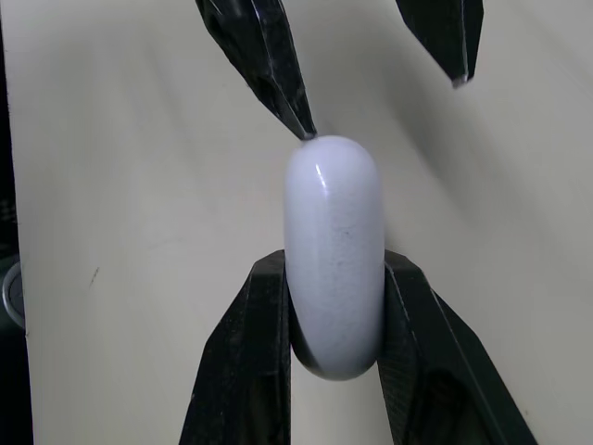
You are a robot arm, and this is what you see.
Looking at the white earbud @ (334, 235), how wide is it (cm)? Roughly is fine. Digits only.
2

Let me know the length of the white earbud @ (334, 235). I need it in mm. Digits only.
49

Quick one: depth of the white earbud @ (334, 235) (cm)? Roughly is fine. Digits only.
7

